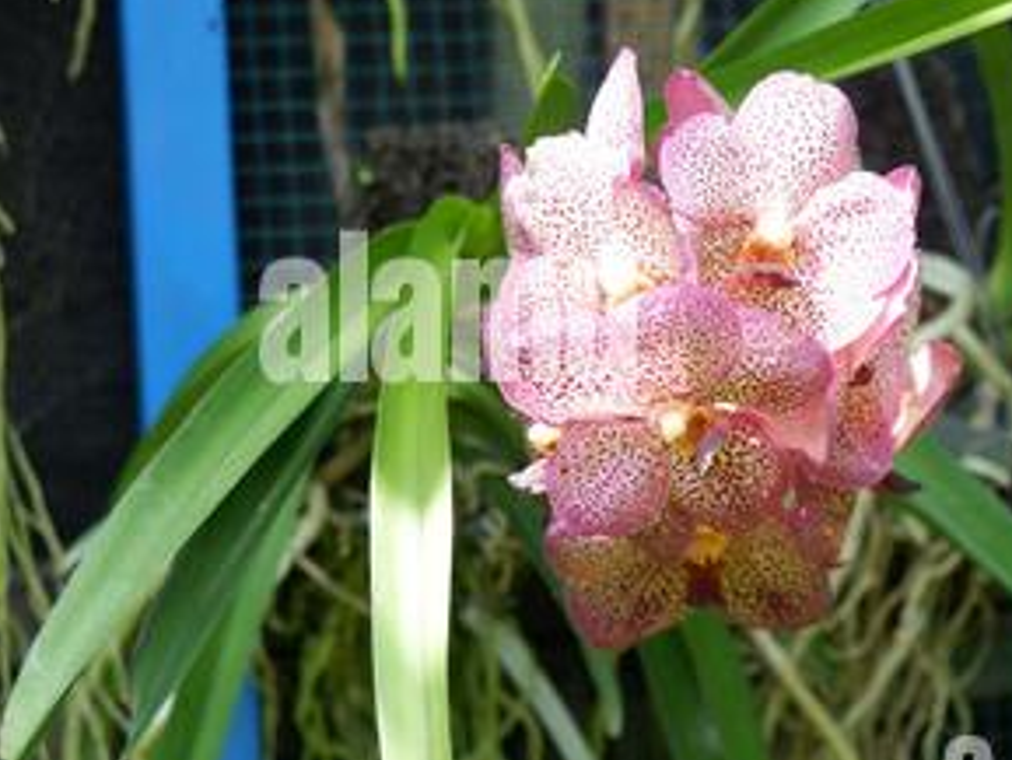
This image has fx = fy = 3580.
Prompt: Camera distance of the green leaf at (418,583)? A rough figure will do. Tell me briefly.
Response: Roughly 34 inches from the viewpoint.

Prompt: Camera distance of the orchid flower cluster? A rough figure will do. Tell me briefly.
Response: Roughly 32 inches from the viewpoint.

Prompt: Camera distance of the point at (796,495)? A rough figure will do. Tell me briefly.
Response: Roughly 33 inches from the viewpoint.

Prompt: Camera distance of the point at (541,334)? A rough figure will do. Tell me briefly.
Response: Roughly 33 inches from the viewpoint.

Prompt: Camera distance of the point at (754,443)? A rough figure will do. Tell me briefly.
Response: Roughly 33 inches from the viewpoint.

